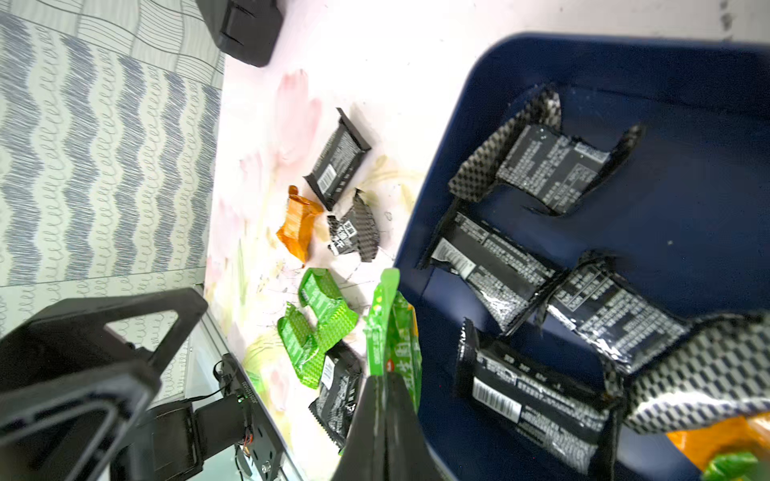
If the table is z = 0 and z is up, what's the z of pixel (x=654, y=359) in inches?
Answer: About 0.6 inches.
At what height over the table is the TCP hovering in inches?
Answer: About 4.4 inches.
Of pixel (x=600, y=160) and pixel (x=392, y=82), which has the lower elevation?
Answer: Pixel (x=392, y=82).
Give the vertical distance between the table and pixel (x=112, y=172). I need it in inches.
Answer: About 5.3 inches.
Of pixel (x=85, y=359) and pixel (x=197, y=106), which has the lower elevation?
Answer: Pixel (x=197, y=106).
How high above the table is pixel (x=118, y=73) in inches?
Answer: About 5.1 inches.
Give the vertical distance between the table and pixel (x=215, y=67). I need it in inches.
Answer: About 0.0 inches.
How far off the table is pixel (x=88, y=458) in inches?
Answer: About 7.1 inches.
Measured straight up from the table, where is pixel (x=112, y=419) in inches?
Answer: About 6.8 inches.
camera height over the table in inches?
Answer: About 7.2 inches.
